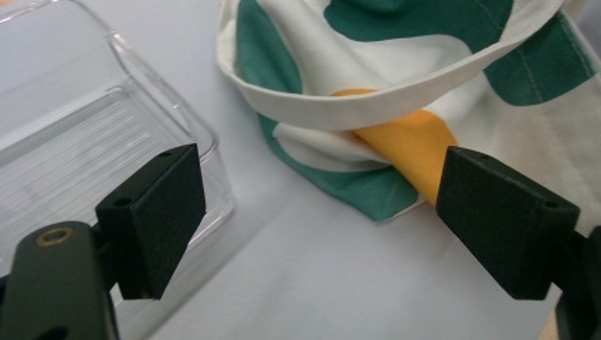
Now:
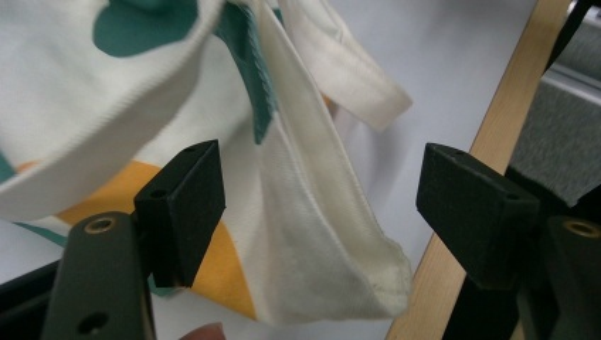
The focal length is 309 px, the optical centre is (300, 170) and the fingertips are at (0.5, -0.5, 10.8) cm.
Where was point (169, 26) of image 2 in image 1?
[392, 26]
